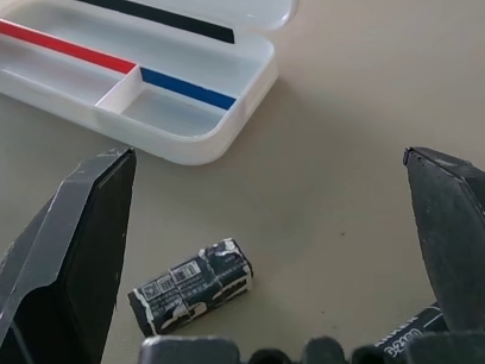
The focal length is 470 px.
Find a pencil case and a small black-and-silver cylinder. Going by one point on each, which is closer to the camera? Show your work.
Pencil case: pixel (158, 19), depth ≈ 28.8 cm
Small black-and-silver cylinder: pixel (194, 289), depth ≈ 16.3 cm
Comparison: 16.3 < 28.8
Answer: small black-and-silver cylinder
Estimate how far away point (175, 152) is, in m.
0.219
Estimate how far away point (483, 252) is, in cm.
8.5
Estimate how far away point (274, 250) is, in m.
0.185
